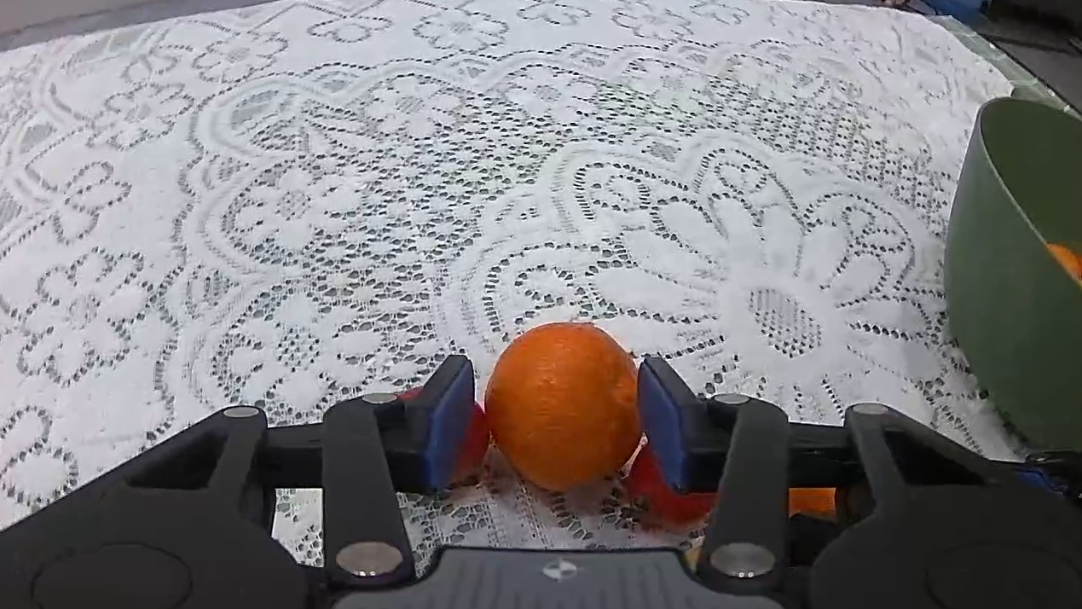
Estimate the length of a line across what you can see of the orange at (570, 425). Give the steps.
Actual size ~ 4.5 cm
Endpoints: (542, 325), (586, 482)
Apparent size = sqrt((586 - 542)**2 + (482 - 325)**2) = 163 px
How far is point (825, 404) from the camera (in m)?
0.210
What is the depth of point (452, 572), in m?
0.059
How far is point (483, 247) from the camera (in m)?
0.250
